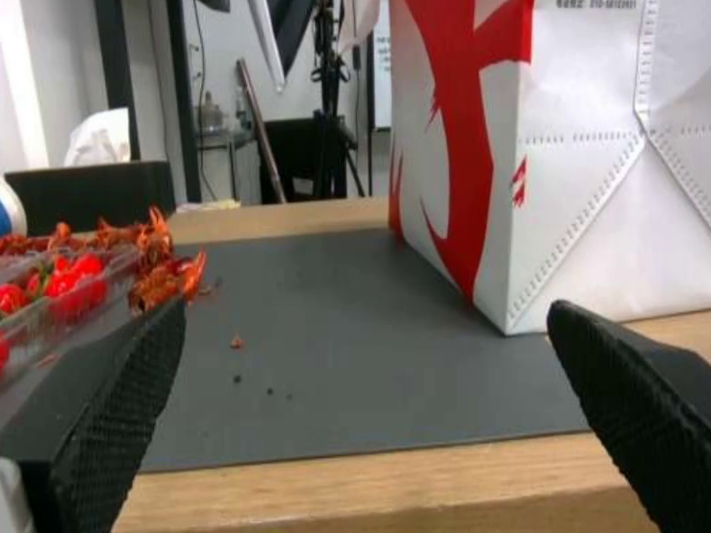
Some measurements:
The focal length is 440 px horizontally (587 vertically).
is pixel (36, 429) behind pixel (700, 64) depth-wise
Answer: No
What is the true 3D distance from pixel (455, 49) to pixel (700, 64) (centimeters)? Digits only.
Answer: 15.0
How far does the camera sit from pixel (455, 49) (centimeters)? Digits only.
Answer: 33.4
